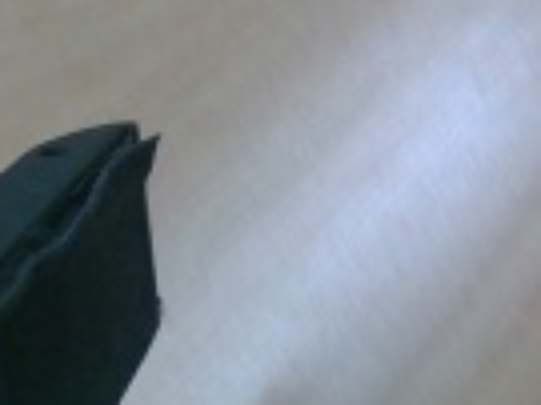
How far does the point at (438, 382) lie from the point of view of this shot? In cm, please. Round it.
15
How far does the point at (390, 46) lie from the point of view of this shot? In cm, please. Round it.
17
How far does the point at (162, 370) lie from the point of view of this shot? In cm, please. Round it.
15
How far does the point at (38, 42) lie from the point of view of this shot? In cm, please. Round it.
18
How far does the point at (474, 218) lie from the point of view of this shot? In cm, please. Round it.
16
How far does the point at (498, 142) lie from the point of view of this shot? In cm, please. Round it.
16
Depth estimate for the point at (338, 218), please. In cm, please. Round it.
16
